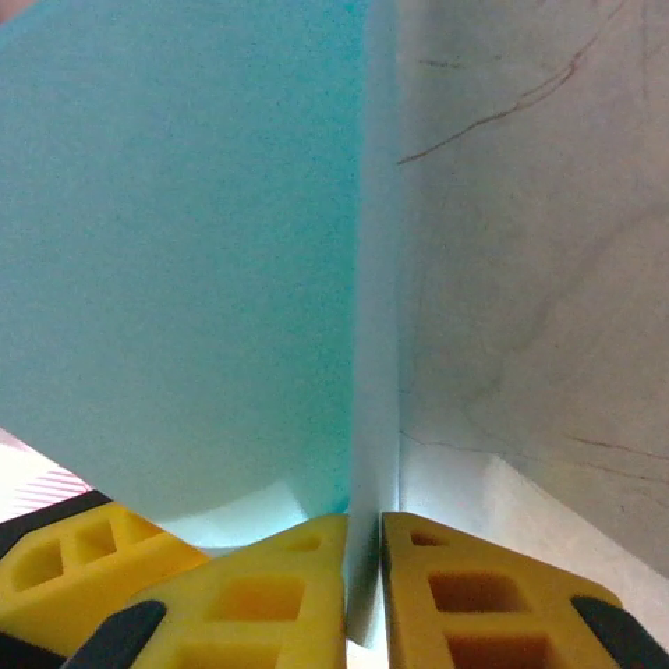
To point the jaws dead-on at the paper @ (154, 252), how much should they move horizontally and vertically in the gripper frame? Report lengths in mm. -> Left: 34 mm, then up: 46 mm.
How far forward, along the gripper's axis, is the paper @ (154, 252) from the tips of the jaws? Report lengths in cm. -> 1.6 cm.
